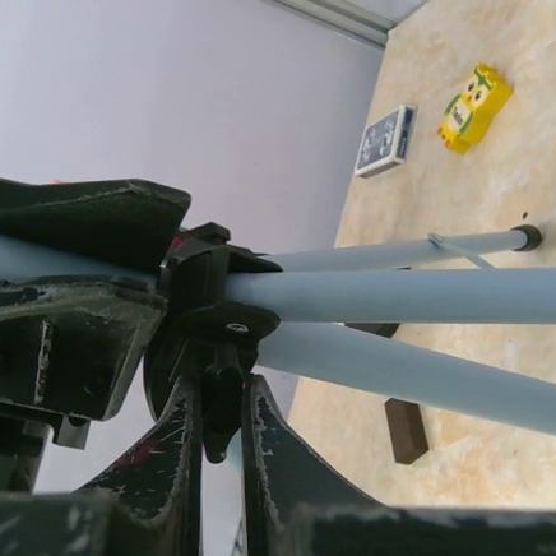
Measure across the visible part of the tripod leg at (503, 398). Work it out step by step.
Physical size ≈ 1.7 cm
Edges: (498, 420), (509, 373)
Size in pixels = √((509 − 498)² + (420 − 373)²) = 48 px
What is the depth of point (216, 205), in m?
0.754
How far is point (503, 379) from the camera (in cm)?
19.1
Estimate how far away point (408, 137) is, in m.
0.618
